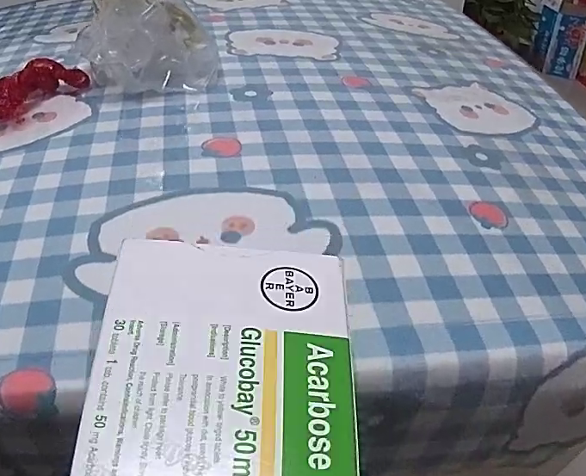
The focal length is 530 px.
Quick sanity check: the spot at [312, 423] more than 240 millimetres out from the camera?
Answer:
no
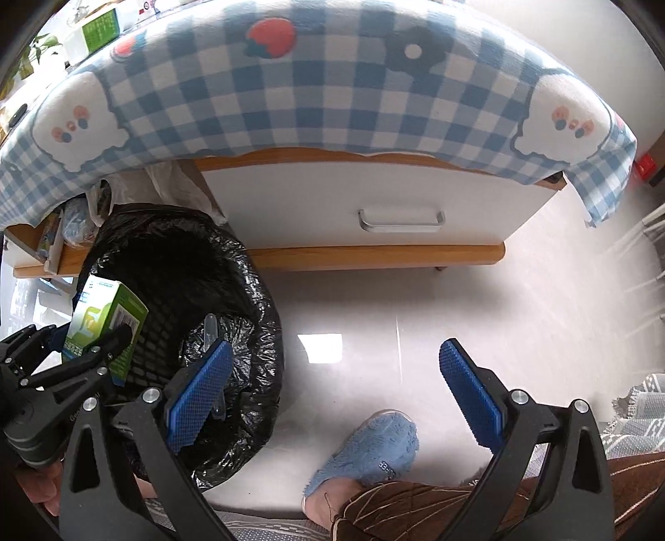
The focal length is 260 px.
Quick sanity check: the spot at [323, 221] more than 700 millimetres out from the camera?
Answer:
no
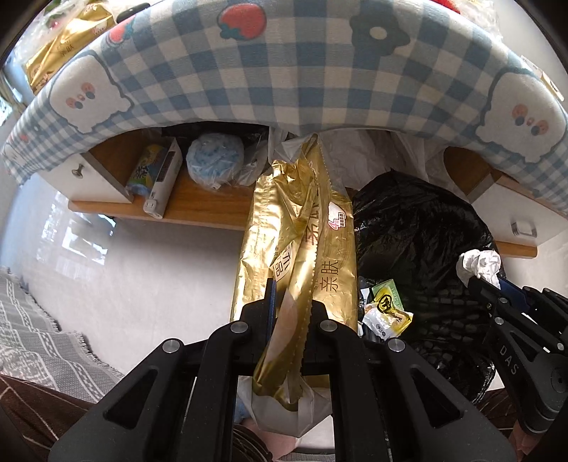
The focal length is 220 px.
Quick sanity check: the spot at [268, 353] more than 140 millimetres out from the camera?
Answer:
no
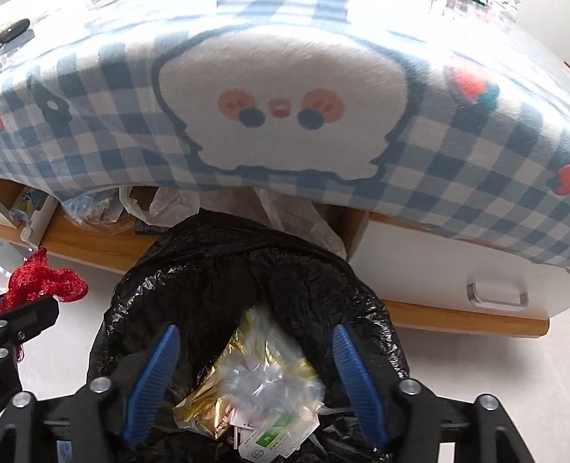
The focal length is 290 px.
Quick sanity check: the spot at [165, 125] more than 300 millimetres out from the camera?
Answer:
no
